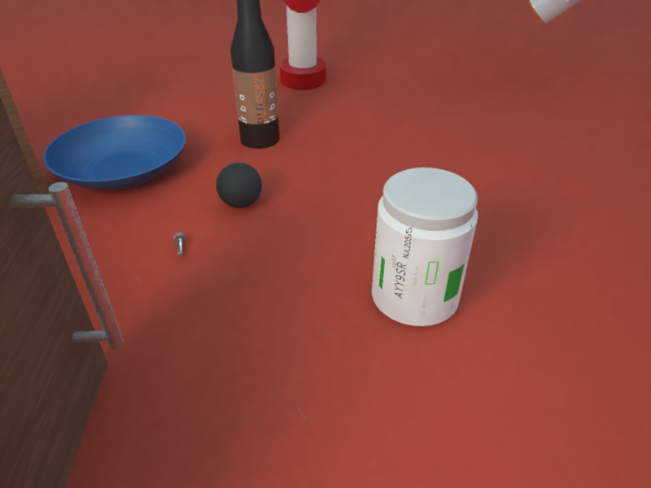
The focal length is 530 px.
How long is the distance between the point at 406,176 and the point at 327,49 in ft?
2.401

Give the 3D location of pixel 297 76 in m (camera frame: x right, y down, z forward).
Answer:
(-0.050, -0.296, 0.940)

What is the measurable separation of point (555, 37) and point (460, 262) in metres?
0.934

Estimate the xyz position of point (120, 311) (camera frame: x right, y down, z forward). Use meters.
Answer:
(-0.205, 0.067, 0.534)

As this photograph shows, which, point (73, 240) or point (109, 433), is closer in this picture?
point (73, 240)

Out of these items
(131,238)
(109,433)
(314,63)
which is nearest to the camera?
(109,433)

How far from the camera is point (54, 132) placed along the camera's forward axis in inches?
32.72

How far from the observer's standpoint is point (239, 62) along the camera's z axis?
71.4cm

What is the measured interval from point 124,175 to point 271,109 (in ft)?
0.730

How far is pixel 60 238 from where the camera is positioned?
0.625m

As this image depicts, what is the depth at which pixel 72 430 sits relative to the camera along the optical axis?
0.406m

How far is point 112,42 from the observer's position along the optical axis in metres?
1.156

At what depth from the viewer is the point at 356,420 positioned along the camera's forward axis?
0.438m

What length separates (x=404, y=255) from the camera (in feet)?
1.520

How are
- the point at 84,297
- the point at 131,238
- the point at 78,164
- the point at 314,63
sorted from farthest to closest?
the point at 314,63
the point at 78,164
the point at 131,238
the point at 84,297

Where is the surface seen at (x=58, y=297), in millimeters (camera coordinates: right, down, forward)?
(-195, 39, 389)

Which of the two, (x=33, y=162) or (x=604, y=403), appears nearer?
(x=604, y=403)

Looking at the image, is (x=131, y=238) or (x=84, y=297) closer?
(x=84, y=297)

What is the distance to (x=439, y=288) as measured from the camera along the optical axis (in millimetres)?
482

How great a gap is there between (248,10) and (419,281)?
0.432 m

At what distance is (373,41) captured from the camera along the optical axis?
116.4cm

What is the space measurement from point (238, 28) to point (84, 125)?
268mm

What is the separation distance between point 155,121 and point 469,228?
525 millimetres
